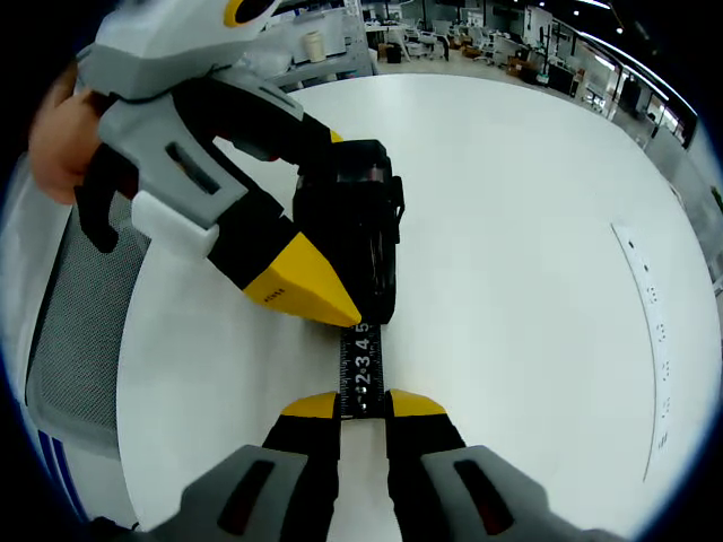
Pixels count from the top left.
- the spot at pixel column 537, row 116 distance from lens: 26 centimeters
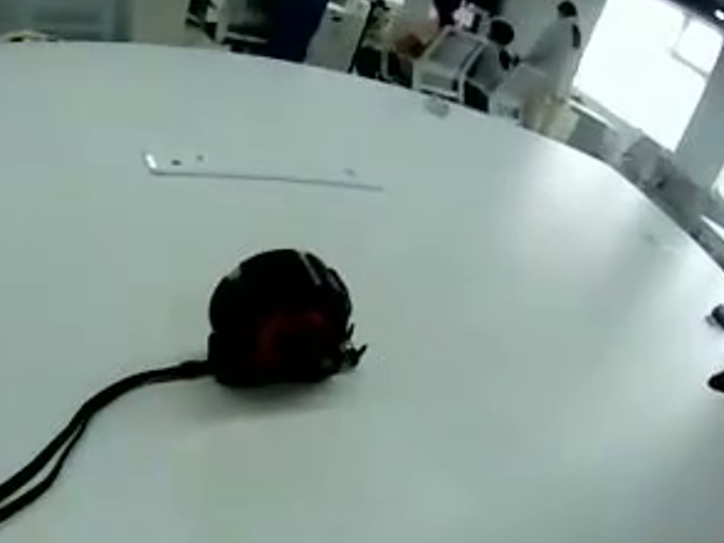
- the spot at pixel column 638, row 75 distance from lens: 487 centimeters
